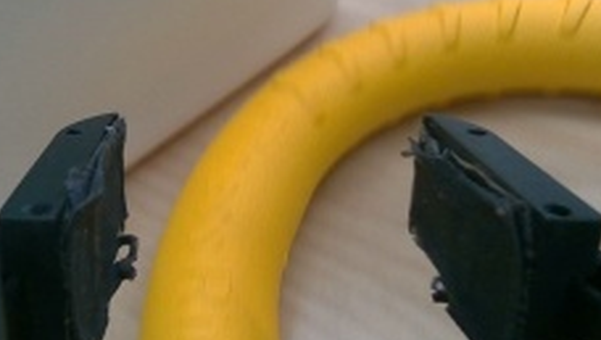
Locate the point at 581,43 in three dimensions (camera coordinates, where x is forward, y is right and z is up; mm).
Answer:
(236, 108, 50)

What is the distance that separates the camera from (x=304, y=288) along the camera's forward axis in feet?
0.673

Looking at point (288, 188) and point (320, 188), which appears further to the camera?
point (320, 188)

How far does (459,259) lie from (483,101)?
0.183 metres

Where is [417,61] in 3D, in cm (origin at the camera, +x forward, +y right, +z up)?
(23.4, 4.6, 4.4)

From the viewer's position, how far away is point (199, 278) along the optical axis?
162mm

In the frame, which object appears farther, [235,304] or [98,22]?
[98,22]

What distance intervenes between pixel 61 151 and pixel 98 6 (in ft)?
0.387

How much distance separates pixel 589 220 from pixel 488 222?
12mm

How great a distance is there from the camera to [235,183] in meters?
0.186

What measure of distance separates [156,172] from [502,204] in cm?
18.7

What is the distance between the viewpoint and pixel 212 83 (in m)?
0.252

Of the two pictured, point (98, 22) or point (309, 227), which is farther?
point (309, 227)

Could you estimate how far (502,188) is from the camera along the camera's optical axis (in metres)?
0.083

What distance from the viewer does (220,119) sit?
0.265m

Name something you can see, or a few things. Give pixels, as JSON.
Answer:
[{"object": "yellow ring", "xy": [283, 191]}]

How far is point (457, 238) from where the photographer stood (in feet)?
0.303

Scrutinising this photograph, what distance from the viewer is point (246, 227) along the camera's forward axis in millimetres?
177
